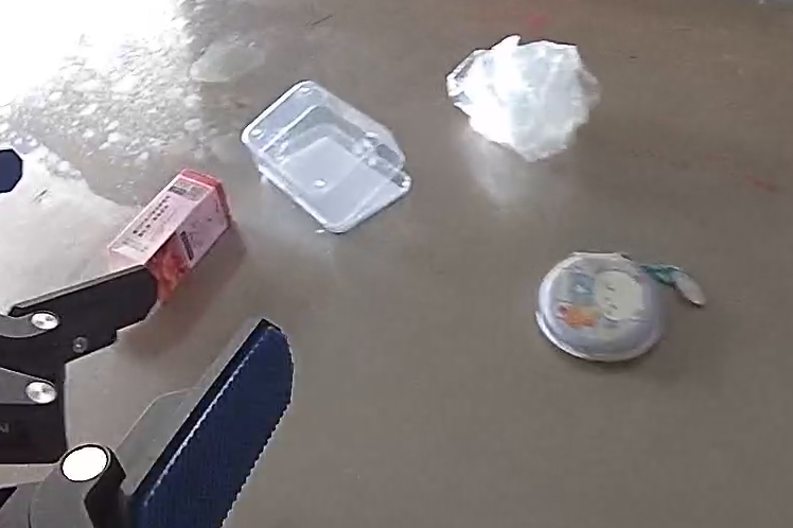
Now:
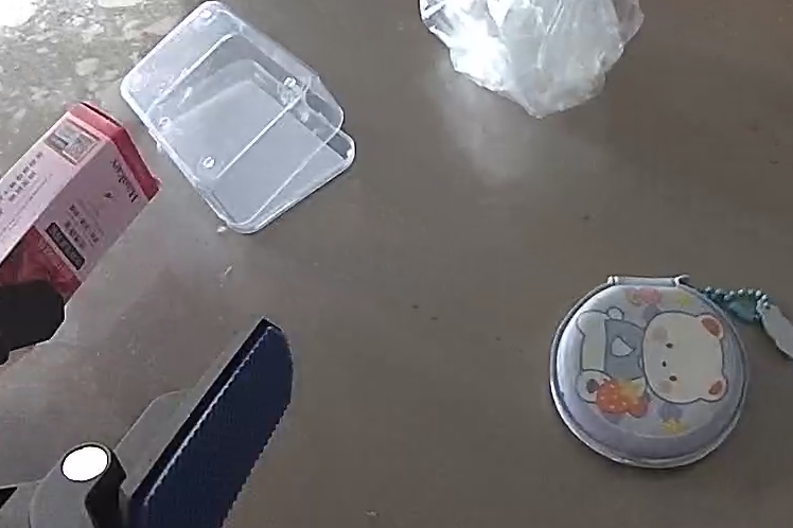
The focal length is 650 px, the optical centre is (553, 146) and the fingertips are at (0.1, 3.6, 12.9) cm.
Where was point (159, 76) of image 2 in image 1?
[266, 132]
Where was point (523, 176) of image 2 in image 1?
[518, 200]
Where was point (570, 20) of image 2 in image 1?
[551, 96]
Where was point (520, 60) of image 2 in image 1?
[517, 123]
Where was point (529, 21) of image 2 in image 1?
[523, 97]
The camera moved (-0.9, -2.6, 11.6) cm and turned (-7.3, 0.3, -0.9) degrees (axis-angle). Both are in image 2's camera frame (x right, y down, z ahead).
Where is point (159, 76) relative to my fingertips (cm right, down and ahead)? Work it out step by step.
Match in image 1: (266, 132)
Lens distortion: too large to triangulate
Depth ≈ 21.2 cm
Right of the camera ≈ -14.9 cm
Down from the camera ≈ -2.6 cm
From the fingertips = (right, down, depth) - fingertips = (-14.9, -2.6, 21.2) - (0.1, 3.6, 12.9) = (-15.0, -6.2, 8.3) cm
If I closed now, would that point be between the fingertips? no
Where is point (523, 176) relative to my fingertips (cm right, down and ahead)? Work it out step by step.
Match in image 1: (518, 200)
Lens distortion: small
Without the rotation = (518, 200) rotated by (7.3, -0.3, 0.9) degrees = (514, 116)
Disparity in y = 116 - 176 = -60 px
Pixels from centre = 116 - 146 = -30 px
Depth = (focal length · move down - pixels from centre · move ahead) / disparity = (650 · (-2.6) - (-30) · 11.6) / (-60) = (-1690 - (-348)) / (-60) = -1342 / (-60) = 22.4 cm
Right of the camera = (x - centre x) · depth / focal length = (523 - 553) · 22.4 / 650 = -1.0 cm
Down from the camera = (y - centre y) · depth / focal length = (176 - 146) · 22.4 / 650 = 1.0 cm
From the fingertips = (right, down, depth) - fingertips = (-1.0, 1.0, 22.4) - (0.1, 3.6, 12.9) = (-1.1, -2.6, 9.5) cm
If I closed now, would that point be between the fingertips? no
